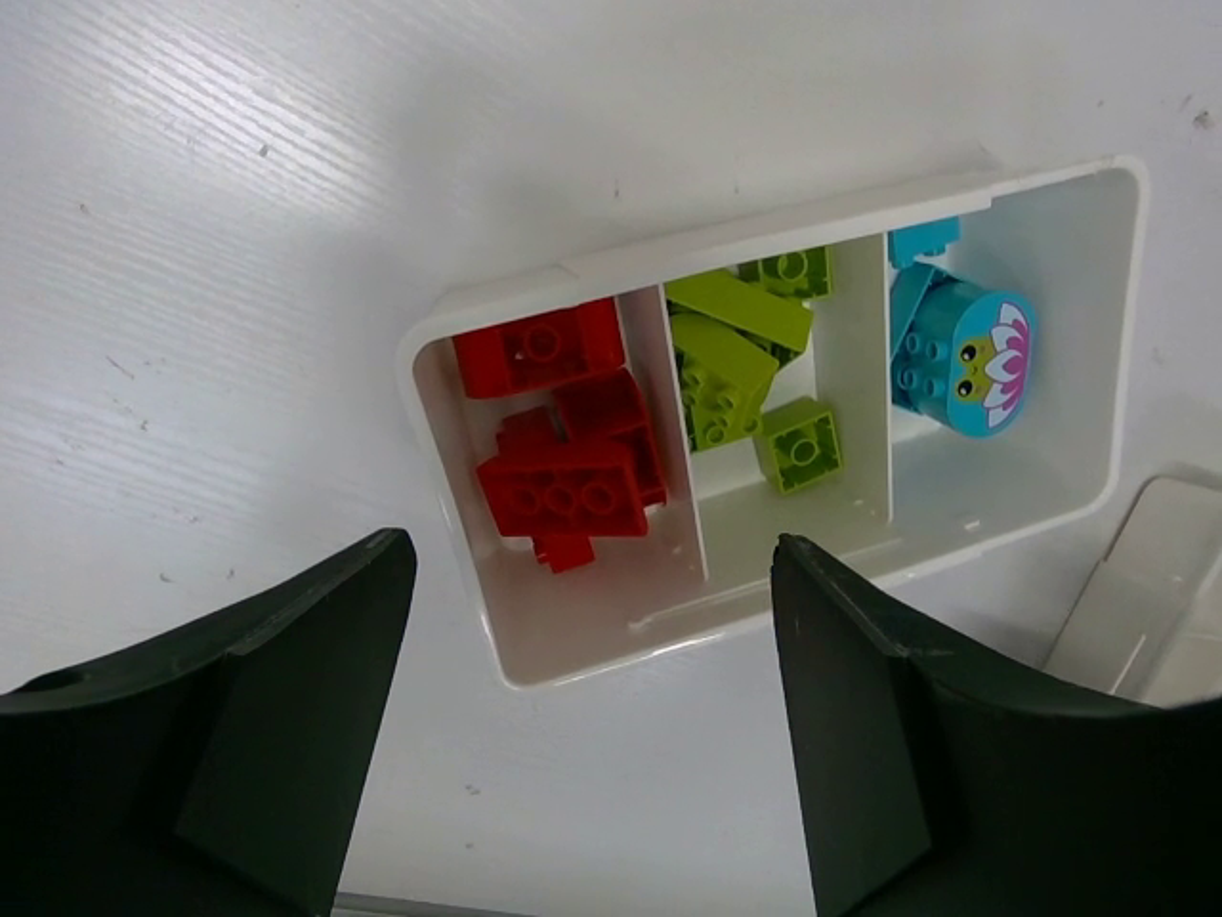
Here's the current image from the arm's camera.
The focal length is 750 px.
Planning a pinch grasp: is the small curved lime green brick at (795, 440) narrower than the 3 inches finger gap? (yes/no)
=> Yes
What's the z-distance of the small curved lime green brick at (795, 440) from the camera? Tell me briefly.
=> The small curved lime green brick at (795, 440) appears at a camera distance of 13.3 inches.
